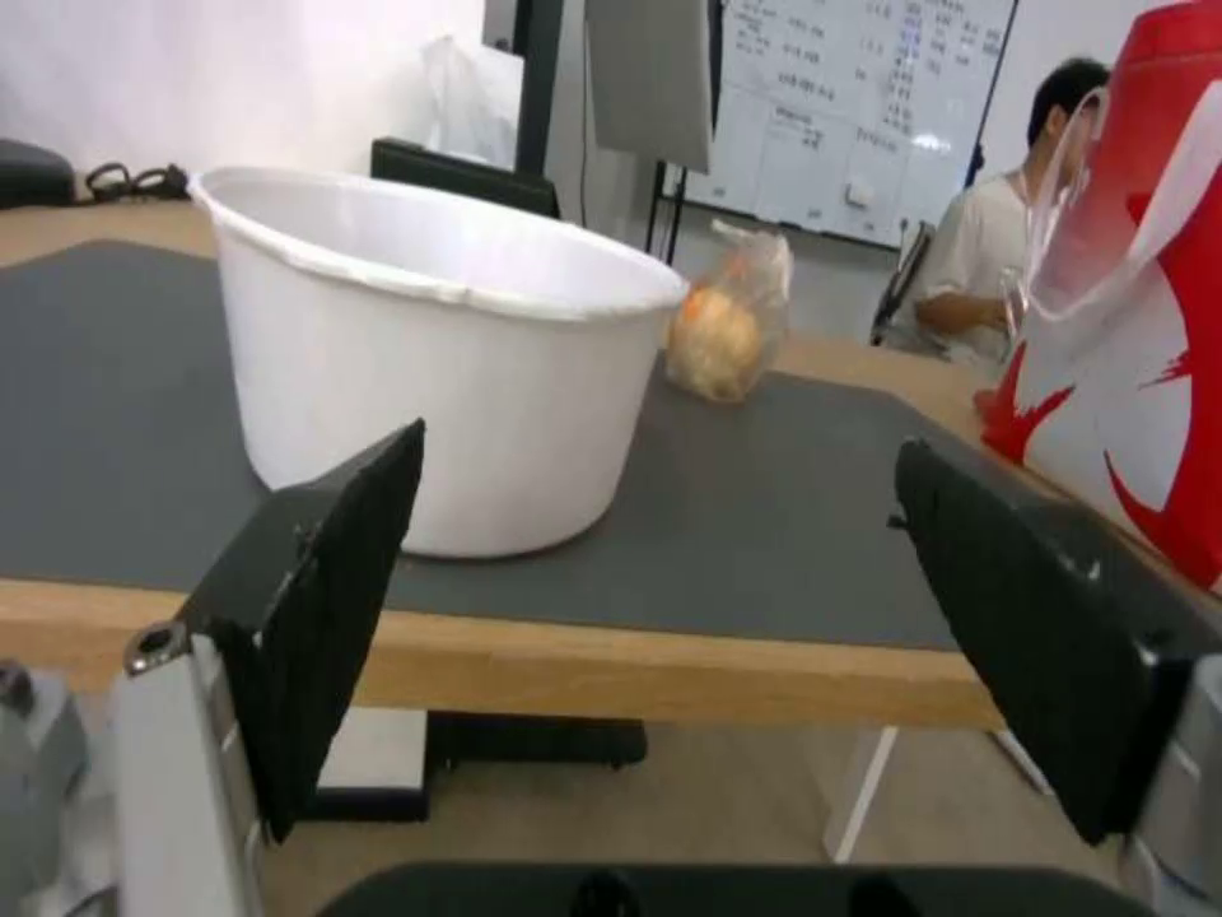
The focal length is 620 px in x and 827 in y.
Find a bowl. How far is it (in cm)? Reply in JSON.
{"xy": [433, 369], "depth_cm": 23.3}
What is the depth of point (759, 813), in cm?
128.9
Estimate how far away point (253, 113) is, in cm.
74.4
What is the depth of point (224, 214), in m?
0.229
